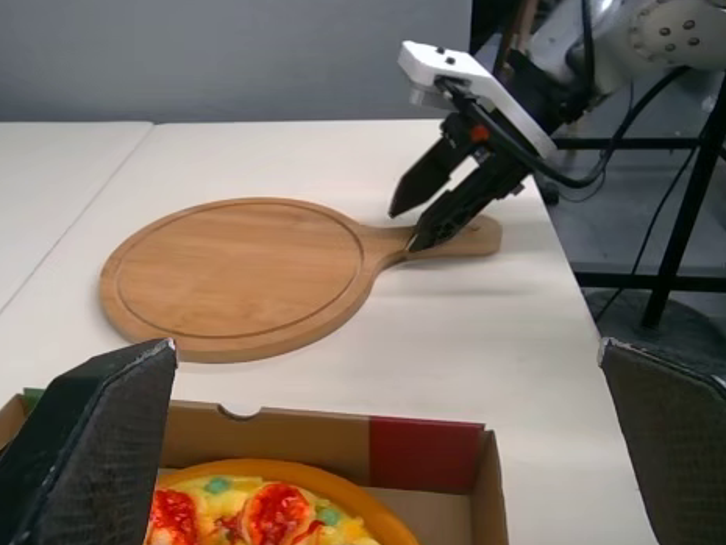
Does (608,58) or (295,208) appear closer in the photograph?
(608,58)

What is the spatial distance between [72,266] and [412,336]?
26.1cm

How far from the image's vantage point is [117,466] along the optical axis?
2.94 inches

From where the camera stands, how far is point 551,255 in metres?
0.455

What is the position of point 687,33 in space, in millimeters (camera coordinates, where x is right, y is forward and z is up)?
(176, 347, 129)

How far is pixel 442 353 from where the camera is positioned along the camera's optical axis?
1.205 ft

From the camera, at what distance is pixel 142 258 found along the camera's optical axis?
1.471 feet

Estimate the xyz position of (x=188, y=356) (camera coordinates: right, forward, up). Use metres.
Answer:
(-0.104, 0.364, -0.050)

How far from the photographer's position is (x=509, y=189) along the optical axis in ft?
1.329

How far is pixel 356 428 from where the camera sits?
0.268 metres

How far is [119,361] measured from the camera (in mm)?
85

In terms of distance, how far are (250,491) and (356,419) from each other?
0.176ft

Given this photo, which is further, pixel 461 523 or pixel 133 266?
pixel 133 266

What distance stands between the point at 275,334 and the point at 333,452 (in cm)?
11.4

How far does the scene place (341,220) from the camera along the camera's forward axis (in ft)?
1.606

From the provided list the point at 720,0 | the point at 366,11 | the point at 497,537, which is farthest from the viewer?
the point at 366,11

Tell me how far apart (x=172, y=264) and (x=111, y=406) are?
38.5 cm

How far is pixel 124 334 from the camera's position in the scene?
38.2cm

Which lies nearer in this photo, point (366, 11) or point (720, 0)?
point (720, 0)

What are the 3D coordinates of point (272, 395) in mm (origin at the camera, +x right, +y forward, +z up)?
(-50, 340, -68)

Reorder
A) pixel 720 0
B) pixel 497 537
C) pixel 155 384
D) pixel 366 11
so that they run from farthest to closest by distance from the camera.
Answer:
pixel 366 11, pixel 720 0, pixel 497 537, pixel 155 384

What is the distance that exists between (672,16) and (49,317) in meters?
0.413

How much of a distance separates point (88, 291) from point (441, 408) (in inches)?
10.21
